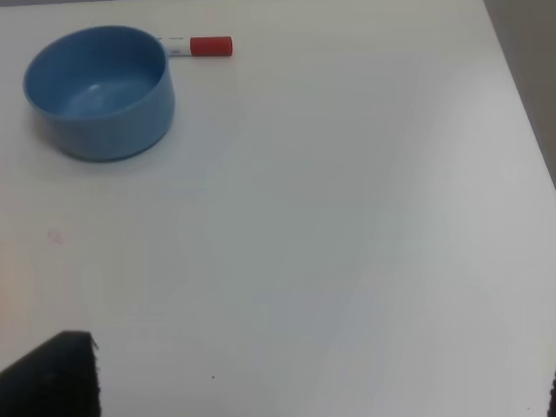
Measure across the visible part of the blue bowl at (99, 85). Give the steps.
Real span ~ 12.0 cm
Edges: (84, 29), (117, 159)
Apparent span = sqrt((117 - 84)**2 + (159 - 29)**2) = 134 px
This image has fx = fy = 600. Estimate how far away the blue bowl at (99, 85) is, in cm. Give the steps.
Depth = focal length * real span / apparent span = 600 * 12.0 / 134 = 53.7 cm
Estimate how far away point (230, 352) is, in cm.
39.8
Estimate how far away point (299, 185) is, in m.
0.486
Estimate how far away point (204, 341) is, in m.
0.402
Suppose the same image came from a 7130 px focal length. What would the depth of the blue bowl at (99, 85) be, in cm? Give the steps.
Depth = focal length * real span / apparent span = 7130 * 12.0 / 134 = 638.5 cm
